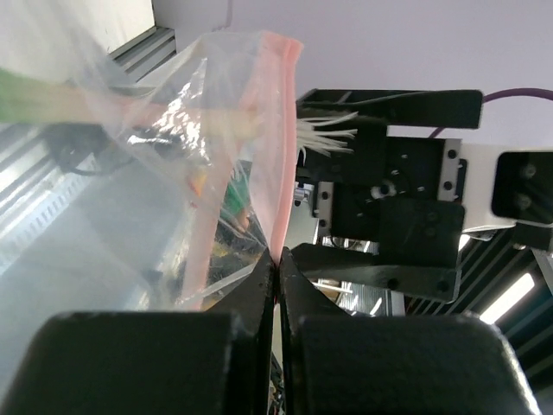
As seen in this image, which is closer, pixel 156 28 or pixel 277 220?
pixel 277 220

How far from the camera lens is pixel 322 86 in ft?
2.45

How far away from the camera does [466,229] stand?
0.729 feet

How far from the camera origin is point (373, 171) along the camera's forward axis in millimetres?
225

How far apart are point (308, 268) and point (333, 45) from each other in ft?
2.00

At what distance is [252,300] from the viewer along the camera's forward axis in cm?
8.6

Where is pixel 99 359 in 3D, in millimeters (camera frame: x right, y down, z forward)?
(-17, 14, 31)

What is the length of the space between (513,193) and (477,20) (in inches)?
21.96

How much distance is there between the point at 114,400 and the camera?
1.12 inches

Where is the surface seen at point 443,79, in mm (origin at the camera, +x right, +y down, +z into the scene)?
(341, -256, 691)

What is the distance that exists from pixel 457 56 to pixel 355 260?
2.059 feet

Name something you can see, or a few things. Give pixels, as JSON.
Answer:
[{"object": "single zip-top bag", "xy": [130, 173]}]

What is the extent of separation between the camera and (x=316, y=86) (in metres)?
0.75

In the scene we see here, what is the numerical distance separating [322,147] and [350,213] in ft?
0.17

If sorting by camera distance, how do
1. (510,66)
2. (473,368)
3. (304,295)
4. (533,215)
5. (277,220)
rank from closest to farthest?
(473,368)
(304,295)
(277,220)
(533,215)
(510,66)

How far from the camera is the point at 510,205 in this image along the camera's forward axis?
0.21 metres

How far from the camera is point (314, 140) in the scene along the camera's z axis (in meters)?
0.23

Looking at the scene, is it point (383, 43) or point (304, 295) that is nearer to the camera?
point (304, 295)
